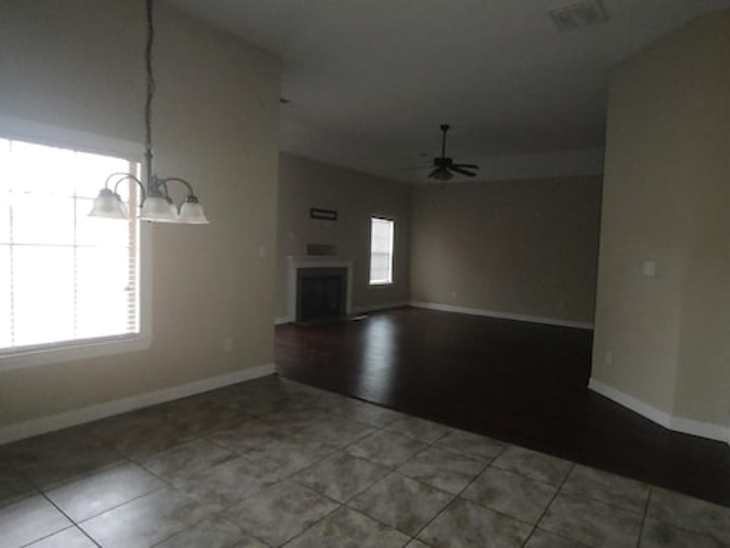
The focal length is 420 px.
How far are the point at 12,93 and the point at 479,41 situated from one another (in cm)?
335

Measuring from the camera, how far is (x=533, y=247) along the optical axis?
7.91m

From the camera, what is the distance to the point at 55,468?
8.74 ft

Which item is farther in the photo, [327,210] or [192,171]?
[327,210]

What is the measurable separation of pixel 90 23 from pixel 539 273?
727 cm

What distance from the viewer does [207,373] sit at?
3950 millimetres

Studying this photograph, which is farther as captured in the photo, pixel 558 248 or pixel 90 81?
pixel 558 248

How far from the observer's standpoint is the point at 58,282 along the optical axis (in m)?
3.19

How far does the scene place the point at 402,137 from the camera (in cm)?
685

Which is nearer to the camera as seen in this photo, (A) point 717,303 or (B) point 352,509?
(B) point 352,509

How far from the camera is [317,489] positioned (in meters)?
2.38

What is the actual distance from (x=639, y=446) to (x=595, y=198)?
5.51 m

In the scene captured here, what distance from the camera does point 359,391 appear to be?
394cm

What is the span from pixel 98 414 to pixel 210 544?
1850 mm

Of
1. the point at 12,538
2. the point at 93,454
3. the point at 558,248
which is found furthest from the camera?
the point at 558,248

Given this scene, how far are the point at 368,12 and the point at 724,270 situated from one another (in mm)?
3328

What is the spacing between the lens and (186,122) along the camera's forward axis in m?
3.64

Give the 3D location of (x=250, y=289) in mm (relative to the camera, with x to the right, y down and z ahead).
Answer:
(-1090, 157, 4233)

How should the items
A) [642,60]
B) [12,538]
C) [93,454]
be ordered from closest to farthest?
1. [12,538]
2. [93,454]
3. [642,60]

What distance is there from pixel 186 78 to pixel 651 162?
155 inches

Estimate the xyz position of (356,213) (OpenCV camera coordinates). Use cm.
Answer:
(-13, -123, 863)

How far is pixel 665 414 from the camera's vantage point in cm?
308

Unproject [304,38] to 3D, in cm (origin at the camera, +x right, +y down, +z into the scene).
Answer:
(-51, -208, 379)
